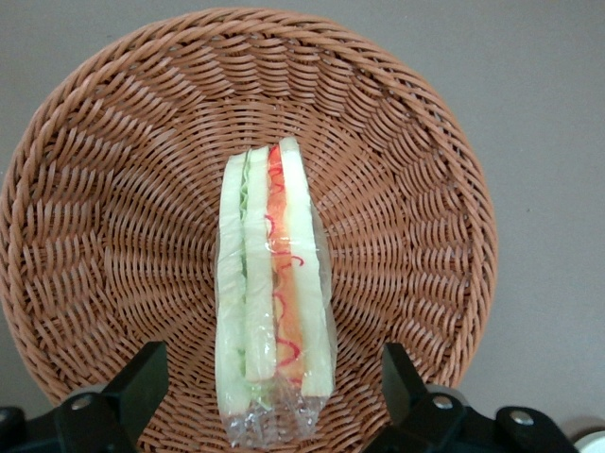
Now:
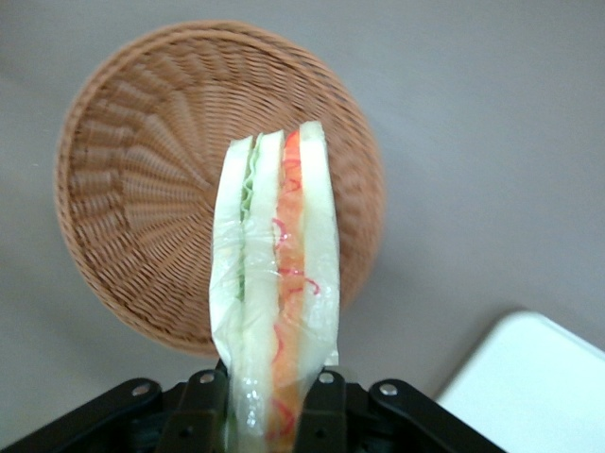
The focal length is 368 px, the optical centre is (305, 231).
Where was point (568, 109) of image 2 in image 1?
out of view
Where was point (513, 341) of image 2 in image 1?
out of view
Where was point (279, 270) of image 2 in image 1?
moved
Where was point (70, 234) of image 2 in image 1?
[12, 295]
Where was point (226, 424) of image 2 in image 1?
on the gripper
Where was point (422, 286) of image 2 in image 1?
[490, 387]
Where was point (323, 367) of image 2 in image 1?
on the gripper
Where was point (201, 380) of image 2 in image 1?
on the gripper
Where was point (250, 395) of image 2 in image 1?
moved
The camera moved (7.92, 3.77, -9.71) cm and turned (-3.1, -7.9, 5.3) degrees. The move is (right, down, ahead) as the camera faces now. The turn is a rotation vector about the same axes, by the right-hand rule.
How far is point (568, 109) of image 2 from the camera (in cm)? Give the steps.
In image 1: out of view, so can't triangulate
Depth by eye ≈ 32.7 cm
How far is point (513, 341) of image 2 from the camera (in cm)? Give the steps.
In image 1: out of view, so can't triangulate
Depth by eye ≈ 36.7 cm
